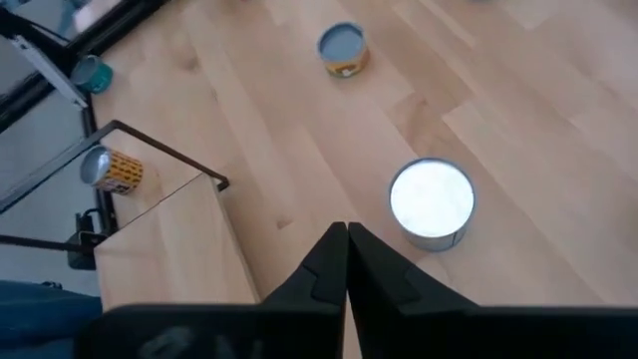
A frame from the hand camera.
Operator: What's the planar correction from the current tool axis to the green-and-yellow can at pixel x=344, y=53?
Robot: 2.1 cm right, then 6.0 cm up.
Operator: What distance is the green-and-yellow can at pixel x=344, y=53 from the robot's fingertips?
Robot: 35.6 cm.
